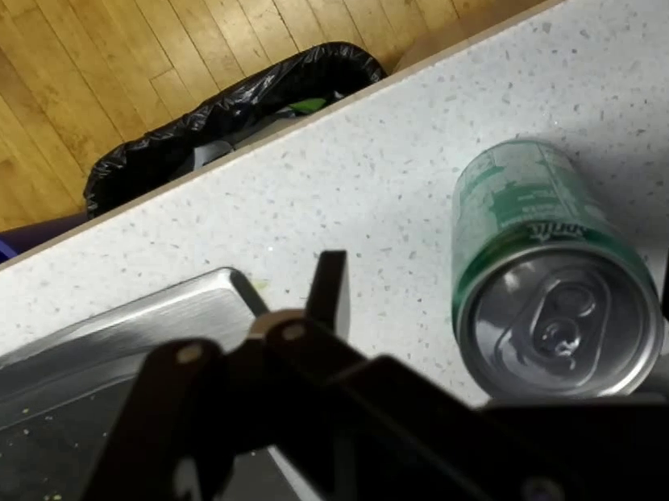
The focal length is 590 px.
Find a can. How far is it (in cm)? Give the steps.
Position in the image: (532, 204)
Opposite edges: (450, 273), (645, 263)
Apparent span = √((645 - 450)² + (273 - 263)²) = 195 px
Real span ≈ 5.3 cm
Distance from the camera = focal length · real span / apparent span = 590 · 5.3 / 195 = 16.0 cm
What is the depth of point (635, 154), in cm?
24.1
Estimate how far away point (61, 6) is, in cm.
110.7
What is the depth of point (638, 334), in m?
0.158
